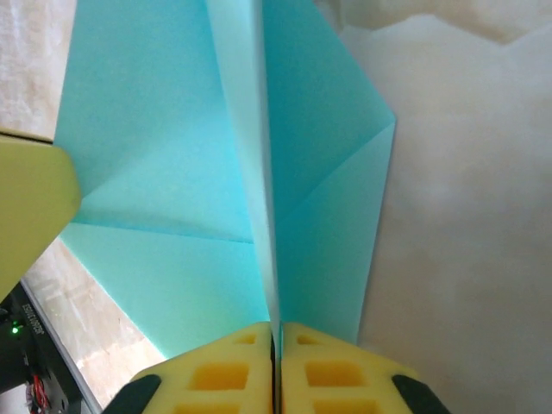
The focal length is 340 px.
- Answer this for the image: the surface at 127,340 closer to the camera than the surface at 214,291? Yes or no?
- No
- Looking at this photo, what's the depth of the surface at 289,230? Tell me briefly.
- About 0.094 m from the camera.
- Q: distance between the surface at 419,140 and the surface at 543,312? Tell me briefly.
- I get 0.040 m.
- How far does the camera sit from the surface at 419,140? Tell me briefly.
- Depth: 0.072 m.
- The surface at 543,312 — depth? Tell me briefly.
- I'd say 0.063 m.
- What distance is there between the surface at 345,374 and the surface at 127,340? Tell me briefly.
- ~0.163 m
